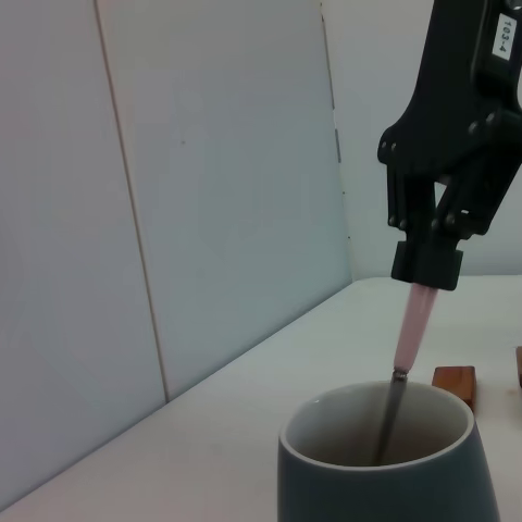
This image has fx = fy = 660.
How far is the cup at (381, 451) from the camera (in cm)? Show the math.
Actual span ≈ 7.6 cm
Endpoints: (278, 451), (483, 451)
Apparent span = 483 − 278 = 205 px
Distance from the camera = focal length × actual span / apparent span = 660 × 7.6 / 205 = 24.5 cm
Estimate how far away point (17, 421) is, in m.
0.43
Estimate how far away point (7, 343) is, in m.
0.42
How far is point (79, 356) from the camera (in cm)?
47.7
